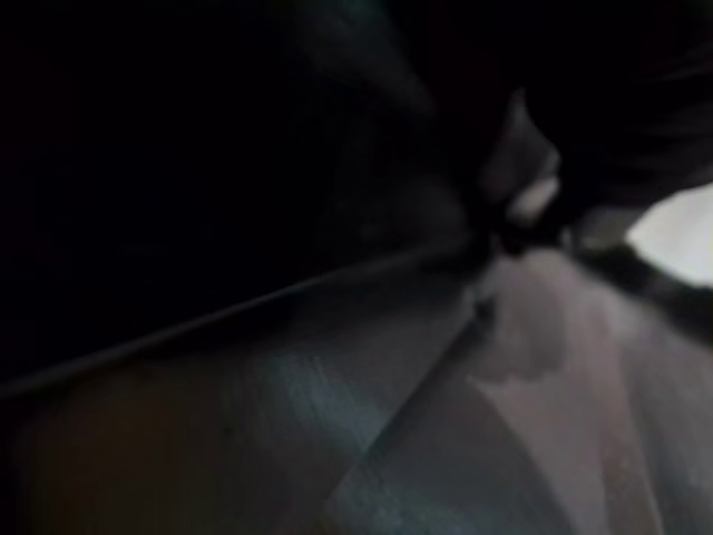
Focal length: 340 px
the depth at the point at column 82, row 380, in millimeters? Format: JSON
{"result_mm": 64}

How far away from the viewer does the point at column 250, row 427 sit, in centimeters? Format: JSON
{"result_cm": 6.8}

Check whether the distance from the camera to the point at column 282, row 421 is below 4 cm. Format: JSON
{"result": false}

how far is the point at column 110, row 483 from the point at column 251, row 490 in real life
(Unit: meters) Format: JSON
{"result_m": 0.023}

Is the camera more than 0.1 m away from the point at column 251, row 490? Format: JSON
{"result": false}

